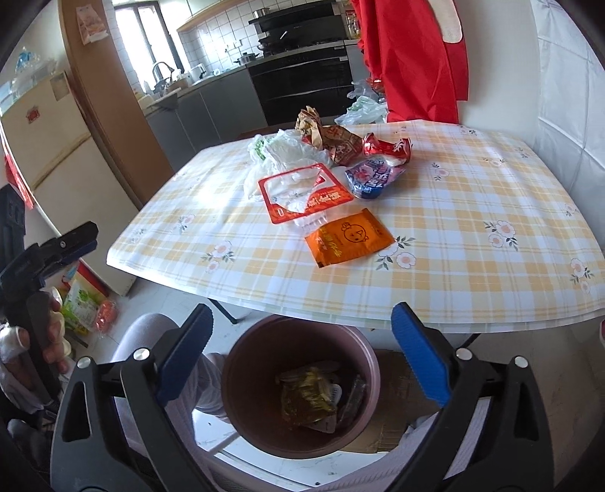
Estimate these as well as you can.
(1) Tell me if the point at (x=277, y=115) is beyond 3 m from the camera. (Y/N)
Solution: N
(2) What's the depth of the point at (x=239, y=399) in this frame? Round it.
Solution: 0.33 m
(3) Estimate the true distance between the point at (x=486, y=209) and the point at (x=256, y=283). Round it.
Solution: 0.39 m
(4) Depth comparison between the point at (x=127, y=124) and the point at (x=486, y=209): which is farther?
Solution: The point at (x=127, y=124)
(5) Between the point at (x=285, y=89) and the point at (x=256, y=283), which is nearer the lens?
Solution: The point at (x=256, y=283)
(6) How far does the point at (x=379, y=177) lie from the point of view of this shot? Round it.
Solution: 0.39 m
(7) Based on this photo, what's the distance between the point at (x=277, y=115) and the point at (x=379, y=177)? Round it.
Solution: 2.03 m
